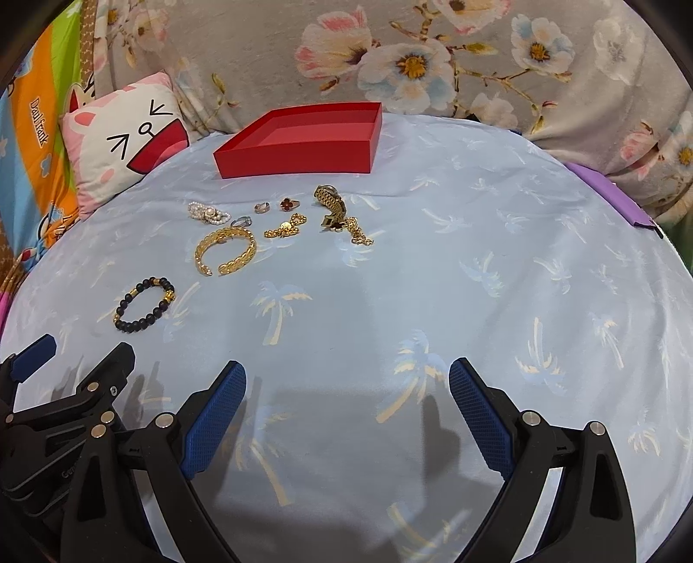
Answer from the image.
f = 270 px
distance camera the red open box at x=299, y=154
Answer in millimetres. 327
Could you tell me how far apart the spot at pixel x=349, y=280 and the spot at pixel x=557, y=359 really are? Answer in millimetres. 159
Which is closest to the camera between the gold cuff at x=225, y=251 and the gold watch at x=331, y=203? gold cuff
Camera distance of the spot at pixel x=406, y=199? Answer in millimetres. 279
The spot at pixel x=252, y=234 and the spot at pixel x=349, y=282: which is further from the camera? spot at pixel x=252, y=234
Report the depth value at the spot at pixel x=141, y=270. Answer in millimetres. 220
